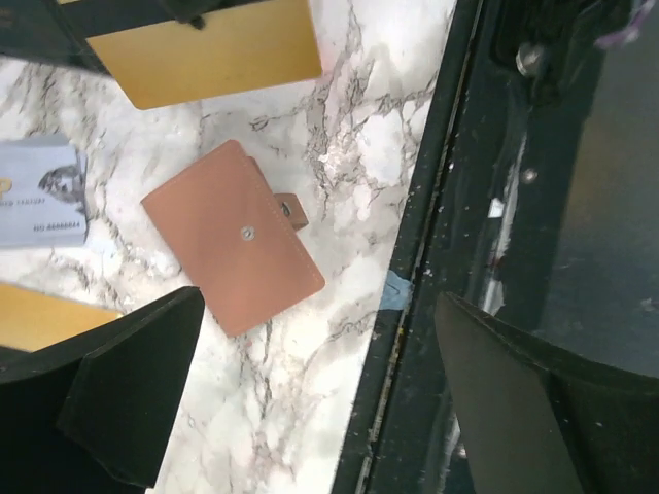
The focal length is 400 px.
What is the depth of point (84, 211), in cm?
25.2
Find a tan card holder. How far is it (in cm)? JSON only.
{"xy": [218, 215], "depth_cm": 24.2}
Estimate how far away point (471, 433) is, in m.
0.110
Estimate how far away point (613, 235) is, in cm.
37.8
